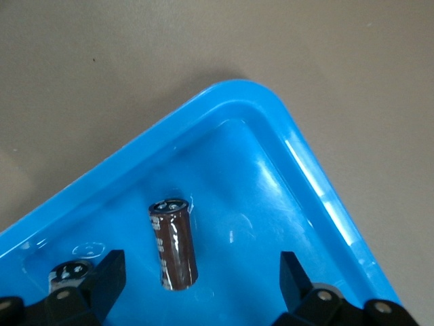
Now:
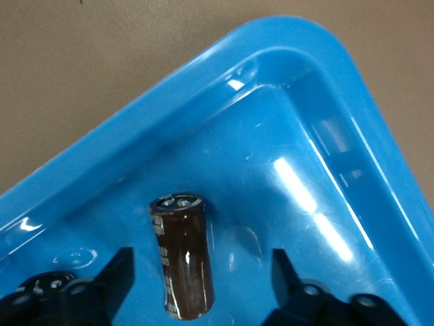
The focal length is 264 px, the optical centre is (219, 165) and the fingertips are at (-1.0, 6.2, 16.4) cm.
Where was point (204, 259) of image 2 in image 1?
[189, 246]
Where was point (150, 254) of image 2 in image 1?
[149, 244]
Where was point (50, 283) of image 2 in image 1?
[74, 268]
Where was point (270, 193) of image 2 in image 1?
[238, 196]
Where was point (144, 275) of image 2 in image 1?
[144, 260]
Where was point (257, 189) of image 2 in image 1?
[228, 193]
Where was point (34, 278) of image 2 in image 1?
[60, 265]
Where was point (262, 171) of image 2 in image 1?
[232, 180]
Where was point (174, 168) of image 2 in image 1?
[167, 179]
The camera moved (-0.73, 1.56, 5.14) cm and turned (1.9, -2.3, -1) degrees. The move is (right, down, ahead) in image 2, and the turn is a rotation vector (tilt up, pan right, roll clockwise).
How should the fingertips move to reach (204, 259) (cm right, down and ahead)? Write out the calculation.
Same point in image 1: (189, 246)
Lens distortion: small
With the camera's turn undone = (189, 246) rotated by (-1.9, 2.3, 1) degrees = (198, 255)
Parallax in x = 198 − 204 = -6 px, too small to triangulate
Estimated depth ≈ 13.6 cm
Right of the camera = (x − centre x) × depth / focal length = (204 − 219) × 13.6 / 264 = -0.8 cm
Down from the camera = (y − centre y) × depth / focal length = (259 − 165) × 13.6 / 264 = 4.8 cm
Offset = (right, down, depth) − fingertips = (-0.8, 4.8, 13.6) − (-1.0, 6.2, 16.4) = (0.2, -1.4, -2.8) cm
Between the fingers? maybe
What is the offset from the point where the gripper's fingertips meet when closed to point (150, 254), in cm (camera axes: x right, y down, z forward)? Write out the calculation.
Same point in image 1: (149, 244)
Lens distortion: small
With the camera's turn undone = (149, 244) rotated by (-1.9, 2.3, 1) degrees = (158, 252)
Parallax in x = 158 − 150 = 8 px, too small to triangulate
Estimated depth ≈ 16.1 cm
Right of the camera = (x − centre x) × depth / focal length = (150 − 219) × 16.1 / 264 = -4.2 cm
Down from the camera = (y − centre y) × depth / focal length = (254 − 165) × 16.1 / 264 = 5.4 cm
Offset = (right, down, depth) − fingertips = (-4.2, 5.4, 16.1) − (-1.0, 6.2, 16.4) = (-3.2, -0.8, -0.3) cm
Between the fingers? maybe
